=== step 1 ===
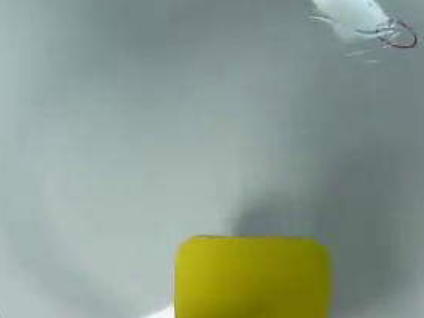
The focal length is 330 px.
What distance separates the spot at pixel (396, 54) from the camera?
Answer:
approximately 0.191m
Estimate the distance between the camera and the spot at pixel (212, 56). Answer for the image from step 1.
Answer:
approximately 0.201m
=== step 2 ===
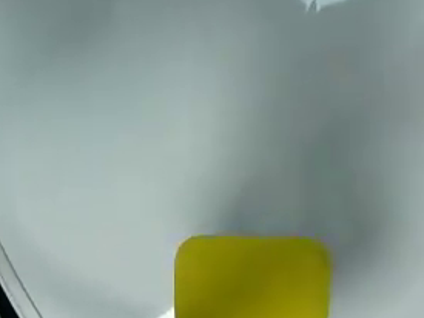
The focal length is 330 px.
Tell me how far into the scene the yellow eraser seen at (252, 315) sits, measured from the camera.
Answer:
approximately 0.085m
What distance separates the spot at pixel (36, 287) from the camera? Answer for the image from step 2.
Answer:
approximately 0.176m
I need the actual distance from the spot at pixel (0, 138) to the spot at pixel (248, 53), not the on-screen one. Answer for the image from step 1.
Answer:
approximately 0.183m
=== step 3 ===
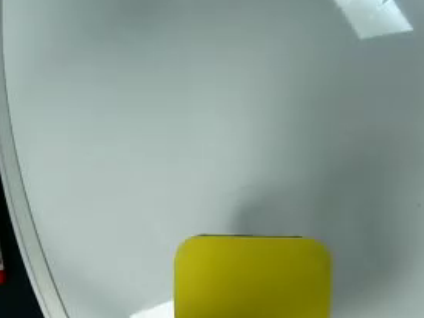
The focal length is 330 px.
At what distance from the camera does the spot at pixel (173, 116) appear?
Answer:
approximately 0.189m
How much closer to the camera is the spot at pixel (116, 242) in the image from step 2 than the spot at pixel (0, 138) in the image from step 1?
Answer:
0.028m
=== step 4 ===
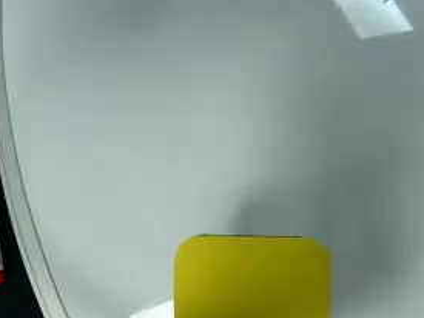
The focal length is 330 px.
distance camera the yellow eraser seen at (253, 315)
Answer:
approximately 0.082m
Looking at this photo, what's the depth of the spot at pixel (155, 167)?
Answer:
approximately 0.182m
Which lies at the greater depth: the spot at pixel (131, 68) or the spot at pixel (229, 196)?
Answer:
the spot at pixel (131, 68)
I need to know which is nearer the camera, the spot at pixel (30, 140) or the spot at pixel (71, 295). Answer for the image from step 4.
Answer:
the spot at pixel (71, 295)
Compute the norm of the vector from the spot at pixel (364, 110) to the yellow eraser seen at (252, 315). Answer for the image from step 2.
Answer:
approximately 0.148m
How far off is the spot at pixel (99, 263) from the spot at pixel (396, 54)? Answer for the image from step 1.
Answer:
approximately 0.232m
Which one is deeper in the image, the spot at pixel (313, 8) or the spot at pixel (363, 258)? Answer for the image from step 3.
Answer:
the spot at pixel (313, 8)
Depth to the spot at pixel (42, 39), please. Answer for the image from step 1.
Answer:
approximately 0.227m
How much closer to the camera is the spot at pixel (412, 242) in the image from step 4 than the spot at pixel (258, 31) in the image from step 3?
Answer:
0.043m
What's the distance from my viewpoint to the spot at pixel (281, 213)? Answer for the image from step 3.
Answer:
approximately 0.168m
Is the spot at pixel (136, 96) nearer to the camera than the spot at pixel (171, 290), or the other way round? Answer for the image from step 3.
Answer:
the spot at pixel (171, 290)
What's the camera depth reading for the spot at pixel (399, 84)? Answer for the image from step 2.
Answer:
approximately 0.185m
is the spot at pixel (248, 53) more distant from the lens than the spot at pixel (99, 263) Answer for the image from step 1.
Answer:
yes
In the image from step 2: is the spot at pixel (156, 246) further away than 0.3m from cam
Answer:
no
